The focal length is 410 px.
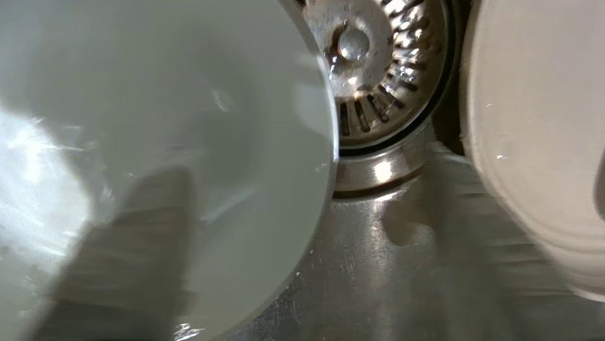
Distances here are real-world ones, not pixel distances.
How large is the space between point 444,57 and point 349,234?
8.1cm

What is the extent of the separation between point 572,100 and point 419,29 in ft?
0.246

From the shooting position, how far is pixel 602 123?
0.596ft

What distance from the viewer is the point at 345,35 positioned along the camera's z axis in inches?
6.16

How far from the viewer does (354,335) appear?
0.609 ft

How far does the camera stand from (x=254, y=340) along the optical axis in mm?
177

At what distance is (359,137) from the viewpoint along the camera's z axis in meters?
0.165

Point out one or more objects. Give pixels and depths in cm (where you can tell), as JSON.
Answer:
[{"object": "drain strainer", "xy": [367, 46], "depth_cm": 15.9}, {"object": "plate", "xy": [537, 127], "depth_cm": 17.7}, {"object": "bowl", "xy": [79, 140]}]

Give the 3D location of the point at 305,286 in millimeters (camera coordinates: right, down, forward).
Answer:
(1, 52, 180)

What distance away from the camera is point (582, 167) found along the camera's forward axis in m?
0.184

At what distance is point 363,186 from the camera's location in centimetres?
17.2

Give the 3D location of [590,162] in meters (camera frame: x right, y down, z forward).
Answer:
(0.125, -0.003, 0.184)

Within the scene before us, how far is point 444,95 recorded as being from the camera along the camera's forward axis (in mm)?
164

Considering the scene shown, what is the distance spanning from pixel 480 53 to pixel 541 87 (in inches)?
1.36

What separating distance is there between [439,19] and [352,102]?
4.4 cm
